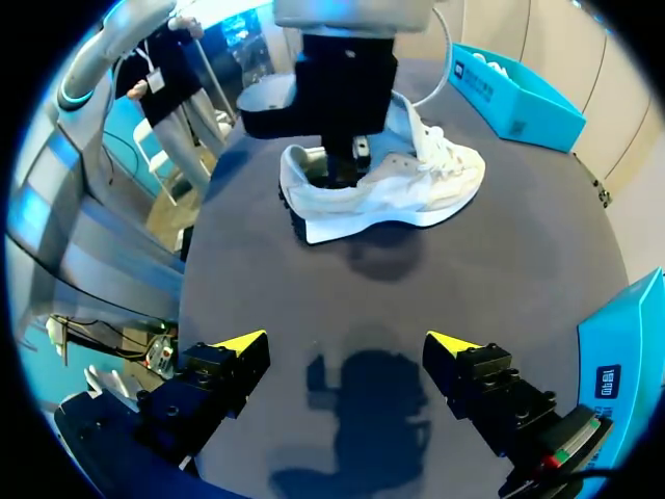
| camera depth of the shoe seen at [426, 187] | 9.2 in. |
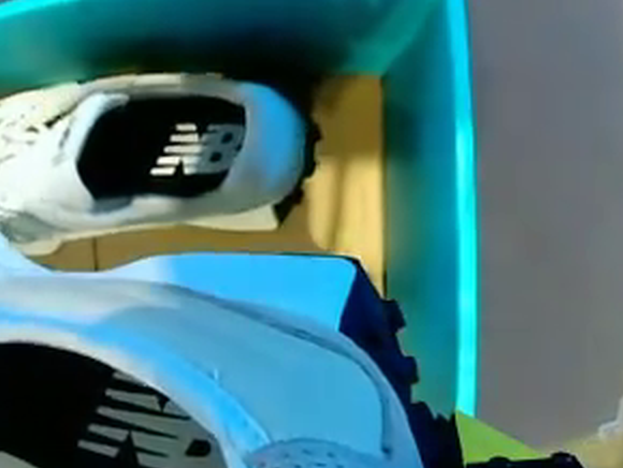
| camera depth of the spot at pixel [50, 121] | 8.1 in. |
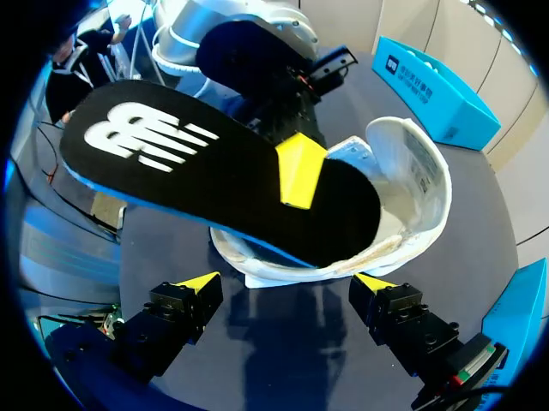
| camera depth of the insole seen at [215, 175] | 2.9 in. |
